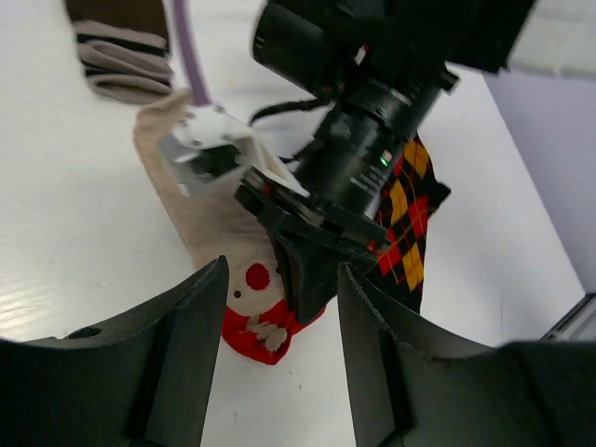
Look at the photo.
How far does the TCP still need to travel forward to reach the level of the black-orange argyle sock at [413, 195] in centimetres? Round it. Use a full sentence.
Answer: The fingertips would draw even with the black-orange argyle sock at [413, 195] after a forward move of 22 centimetres.
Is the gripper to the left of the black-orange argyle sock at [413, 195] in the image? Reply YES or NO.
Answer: YES
